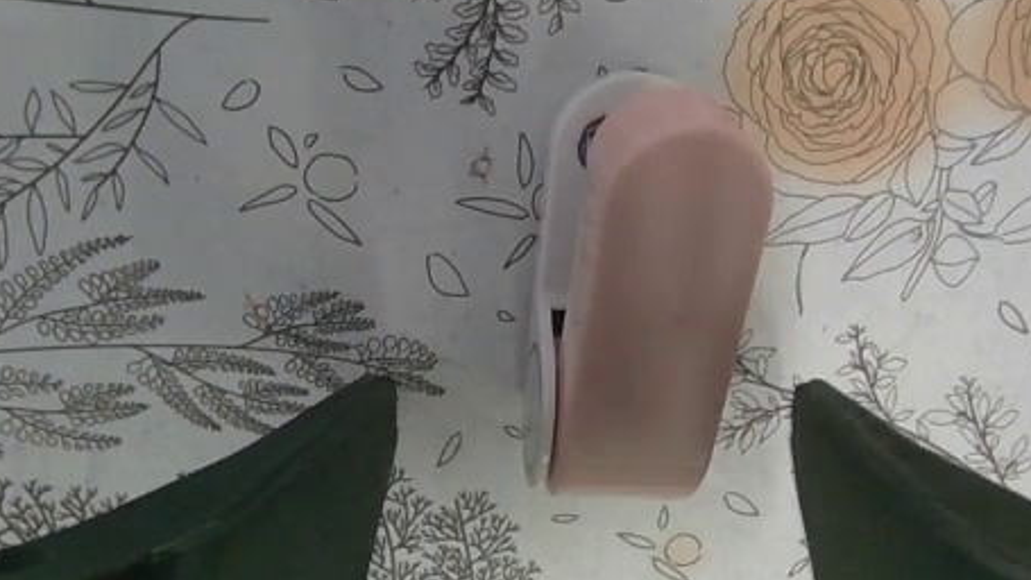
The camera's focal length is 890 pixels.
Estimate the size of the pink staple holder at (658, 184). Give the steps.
True span ≈ 6.0 cm
Edges: (625, 493), (670, 81)
Apparent span = √((670 − 625)² + (493 − 81)²) = 414 px
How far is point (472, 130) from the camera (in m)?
0.14
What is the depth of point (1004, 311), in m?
0.17
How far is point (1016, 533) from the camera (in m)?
0.08
